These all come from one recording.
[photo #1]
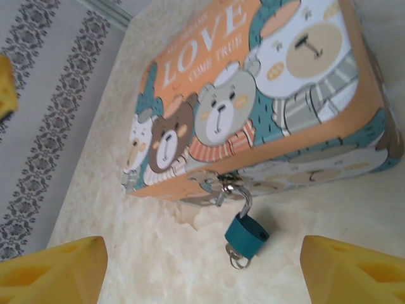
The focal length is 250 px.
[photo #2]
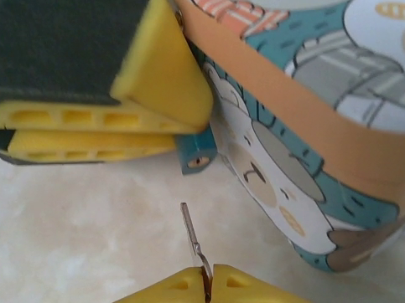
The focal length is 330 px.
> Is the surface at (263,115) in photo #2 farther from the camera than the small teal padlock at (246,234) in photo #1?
No
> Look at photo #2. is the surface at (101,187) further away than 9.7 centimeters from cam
Yes
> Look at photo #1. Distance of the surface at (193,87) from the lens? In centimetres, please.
Around 15.9 centimeters
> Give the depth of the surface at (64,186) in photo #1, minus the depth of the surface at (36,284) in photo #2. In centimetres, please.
53.6 centimeters
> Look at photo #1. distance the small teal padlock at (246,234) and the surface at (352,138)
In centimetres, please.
Around 8.8 centimeters
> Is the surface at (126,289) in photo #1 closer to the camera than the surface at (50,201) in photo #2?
No
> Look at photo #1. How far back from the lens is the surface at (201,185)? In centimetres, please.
Around 15.7 centimeters
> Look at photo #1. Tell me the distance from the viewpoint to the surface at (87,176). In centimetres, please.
Around 54.3 centimeters
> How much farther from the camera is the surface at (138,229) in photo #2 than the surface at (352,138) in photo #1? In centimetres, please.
7.3 centimeters
